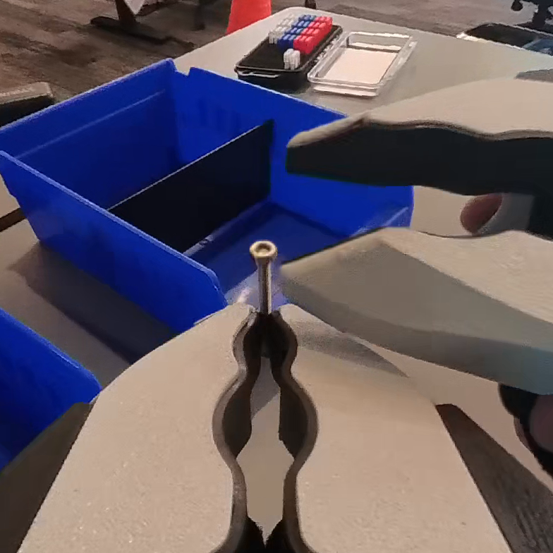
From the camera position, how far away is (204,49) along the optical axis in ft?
3.019

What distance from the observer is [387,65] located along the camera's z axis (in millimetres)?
828

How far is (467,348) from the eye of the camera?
0.100 m

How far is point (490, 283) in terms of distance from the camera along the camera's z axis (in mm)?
99

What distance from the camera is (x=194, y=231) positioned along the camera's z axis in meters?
0.513

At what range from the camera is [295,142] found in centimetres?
13.4

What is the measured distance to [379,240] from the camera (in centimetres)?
10.5

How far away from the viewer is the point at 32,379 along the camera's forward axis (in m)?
0.325
